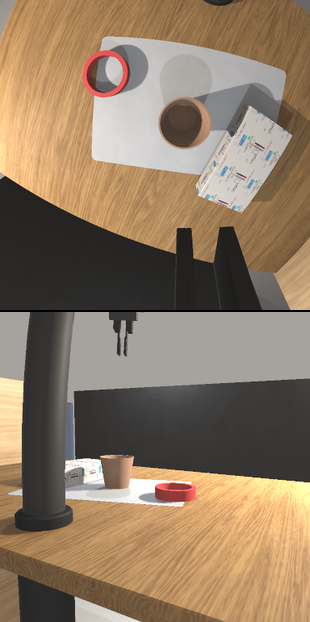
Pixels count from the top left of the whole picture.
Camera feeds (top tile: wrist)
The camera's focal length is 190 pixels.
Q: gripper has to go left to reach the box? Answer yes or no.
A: no
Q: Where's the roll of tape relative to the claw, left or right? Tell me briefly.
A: I'd say left.
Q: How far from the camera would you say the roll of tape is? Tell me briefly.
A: Estimated at 33.7 centimetres.
